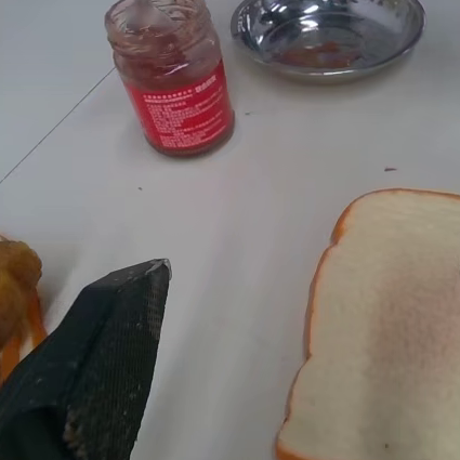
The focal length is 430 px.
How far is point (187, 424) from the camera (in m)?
0.17
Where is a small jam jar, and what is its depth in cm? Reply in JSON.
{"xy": [169, 64], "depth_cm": 20.8}
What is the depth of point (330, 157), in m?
0.25
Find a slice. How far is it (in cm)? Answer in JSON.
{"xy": [395, 405], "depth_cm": 15.6}
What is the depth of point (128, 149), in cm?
26.8
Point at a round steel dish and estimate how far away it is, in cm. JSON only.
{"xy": [336, 26], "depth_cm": 33.4}
